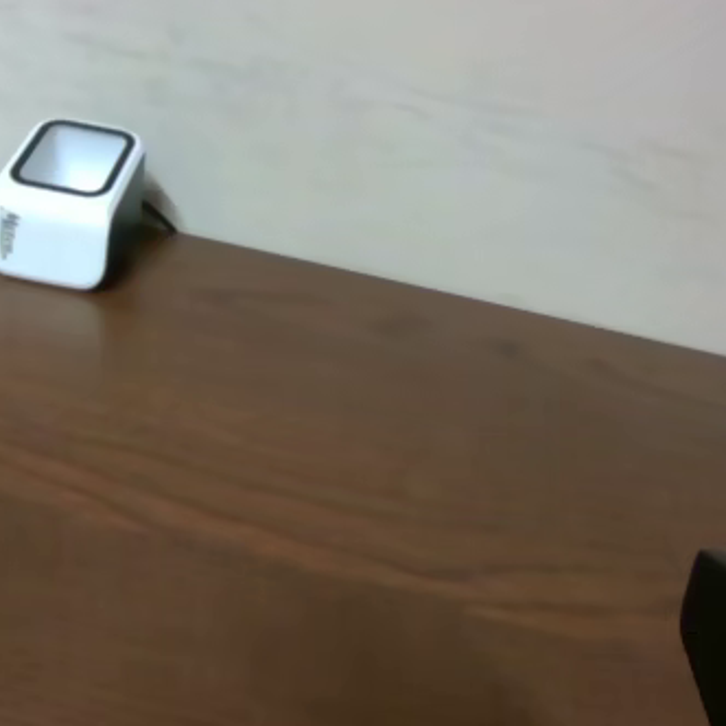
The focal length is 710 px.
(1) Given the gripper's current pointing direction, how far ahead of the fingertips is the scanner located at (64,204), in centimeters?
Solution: about 41.0 centimetres
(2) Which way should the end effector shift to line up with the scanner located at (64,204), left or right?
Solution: left
